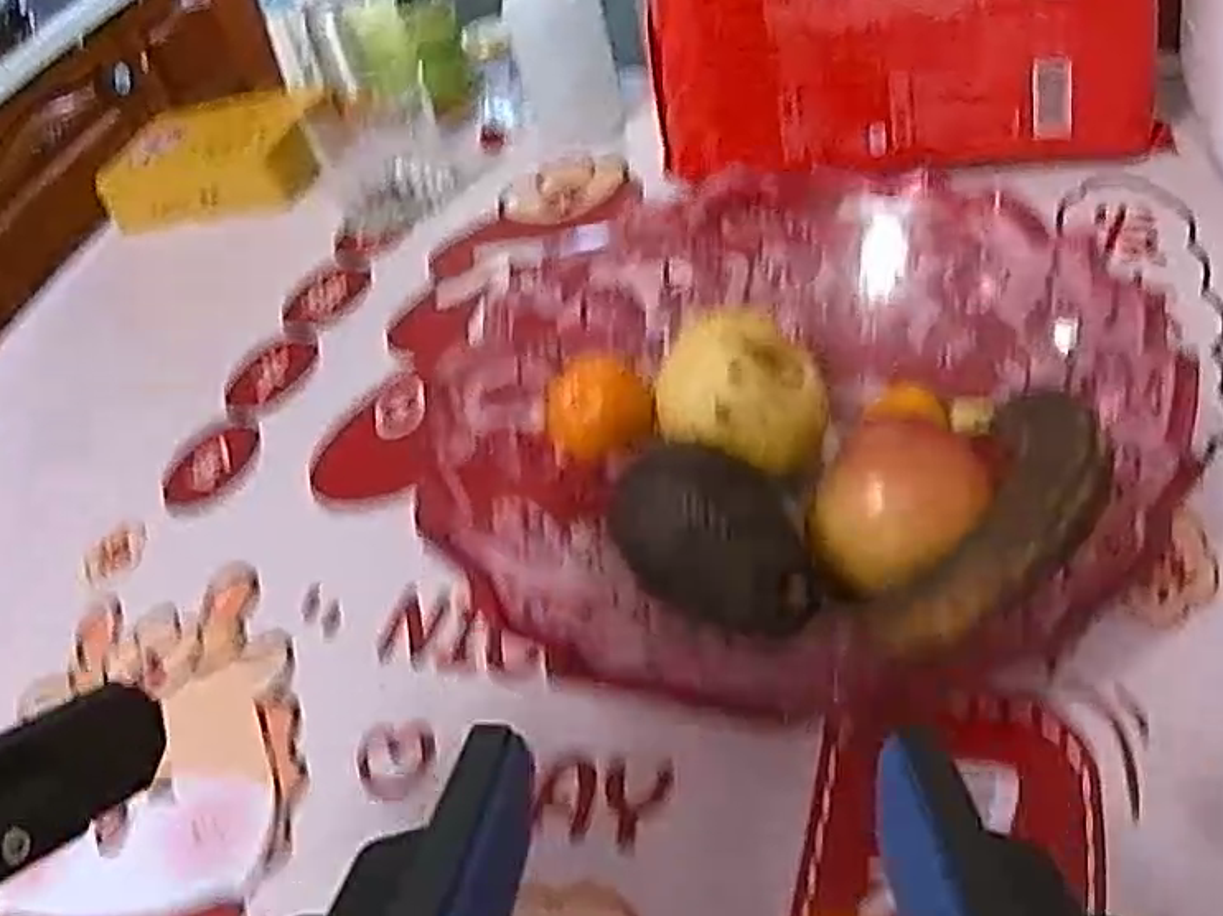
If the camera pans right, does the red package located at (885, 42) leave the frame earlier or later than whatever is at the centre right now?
later
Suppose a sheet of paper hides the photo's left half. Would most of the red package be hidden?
no
